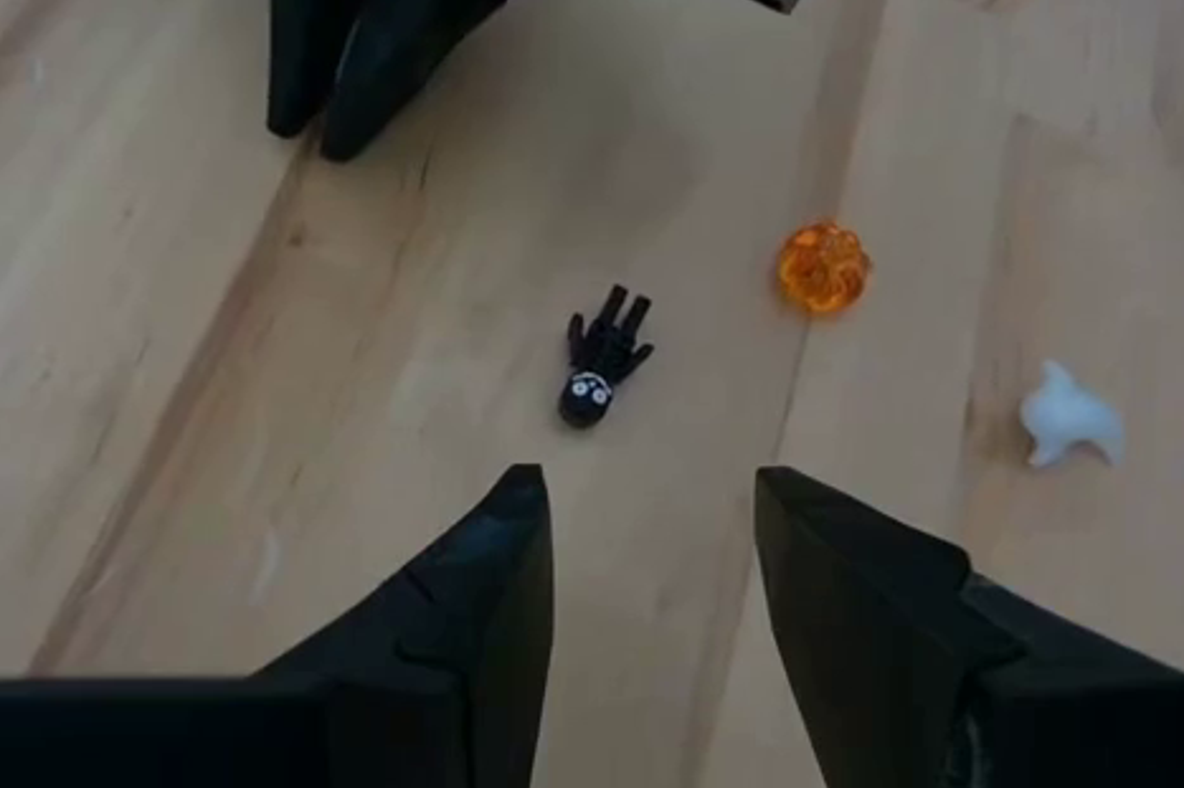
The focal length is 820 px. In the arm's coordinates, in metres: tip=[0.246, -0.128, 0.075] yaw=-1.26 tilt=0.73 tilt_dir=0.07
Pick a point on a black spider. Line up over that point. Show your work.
Black spider: pixel (607, 353)
Where the gripper would land: (562, 571)
Error right in the image: about 0.008 m
Error up in the image: about 0.051 m
Image right, in the arm's axes = (cos(yaw), sin(yaw)) = (cos(-1.26), sin(-1.26)) = (0.306, -0.952)
Image up, in the arm's axes = (-sin(yaw), cos(yaw)) = (0.952, 0.306)
Move = error right * image right + error up * image up = 0.008 * (0.306, -0.952) + 0.051 * (0.952, 0.306) = (0.051, 0.008) m
New position = tip + move = (0.246, -0.128) + (0.051, 0.008) = (0.297, -0.120) m
Distance to move = sqrt(0.051^2 + 0.008^2) = 0.052 m
Lined up already (within 0.02 m)? 0.052 >= 0.02, so no
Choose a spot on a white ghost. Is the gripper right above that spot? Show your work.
White ghost: pixel (1071, 416)
Where the gripper would land: (562, 571)
Error right in the image: about 0.131 m
Error up in the image: about 0.041 m
Image right, in the arm's axes = (cos(yaw), sin(yaw)) = (cos(-1.26), sin(-1.26)) = (0.306, -0.952)
Image up, in the arm's axes = (-sin(yaw), cos(yaw)) = (0.952, 0.306)
Move = error right * image right + error up * image up = 0.131 * (0.306, -0.952) + 0.041 * (0.952, 0.306) = (0.079, -0.112) m
New position = tip + move = (0.246, -0.128) + (0.079, -0.112) = (0.325, -0.240) m
Distance to move = sqrt(0.079^2 + (-0.112)^2) = 0.137 m
Lined up (within 0.02 m)? 0.137 >= 0.02, so no
